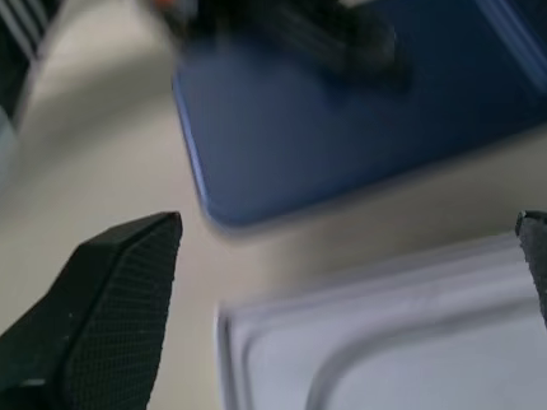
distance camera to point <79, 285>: 0.069 m.
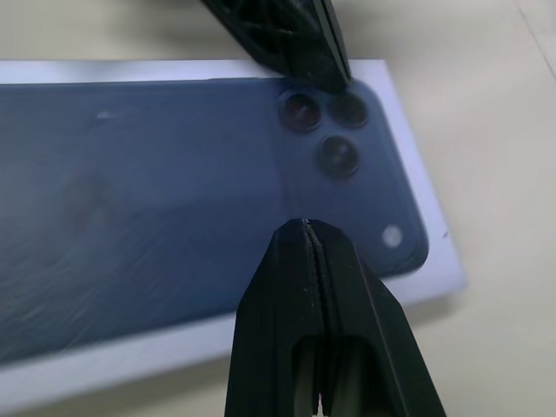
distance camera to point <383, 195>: 0.122 m.
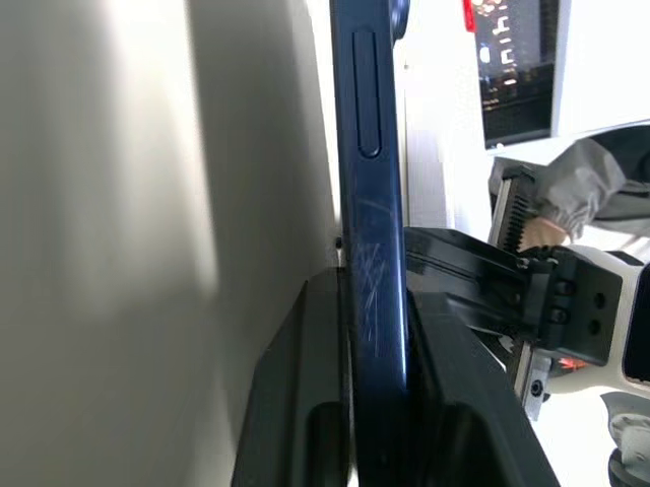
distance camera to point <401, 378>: 0.064 m.
